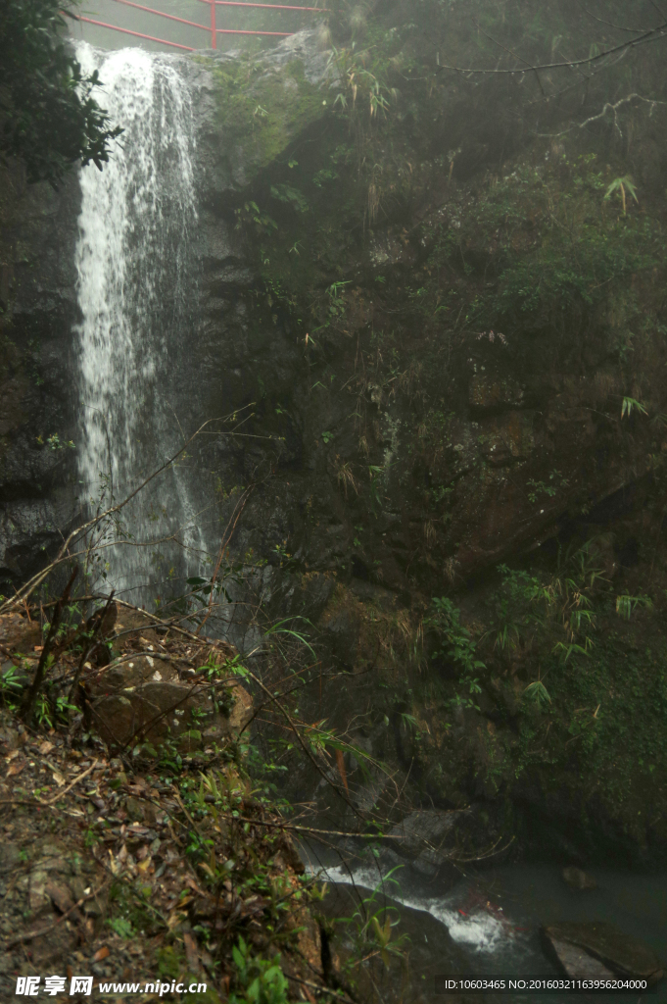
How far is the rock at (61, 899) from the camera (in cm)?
295.0
